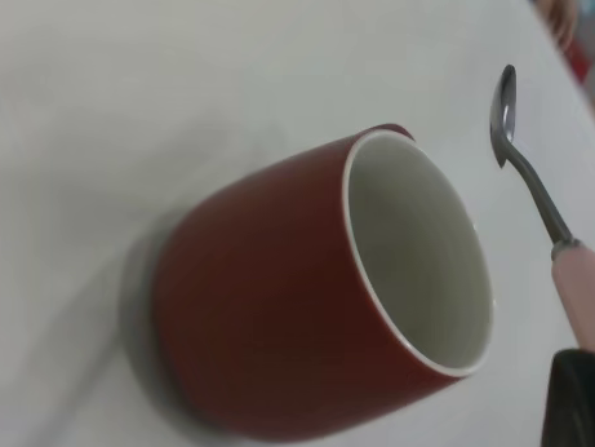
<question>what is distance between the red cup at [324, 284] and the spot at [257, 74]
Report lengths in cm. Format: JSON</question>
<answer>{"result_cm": 17.0}</answer>
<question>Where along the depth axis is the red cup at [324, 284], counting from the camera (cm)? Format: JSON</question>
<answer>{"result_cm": 21.7}</answer>
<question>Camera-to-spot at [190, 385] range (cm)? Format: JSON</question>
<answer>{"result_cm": 25.9}</answer>
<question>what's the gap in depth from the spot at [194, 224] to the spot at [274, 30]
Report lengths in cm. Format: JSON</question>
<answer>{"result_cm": 12.9}</answer>
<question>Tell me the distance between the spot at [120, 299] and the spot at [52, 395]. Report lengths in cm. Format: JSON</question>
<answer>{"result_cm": 4.0}</answer>
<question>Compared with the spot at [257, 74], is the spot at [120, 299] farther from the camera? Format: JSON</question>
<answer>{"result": false}</answer>
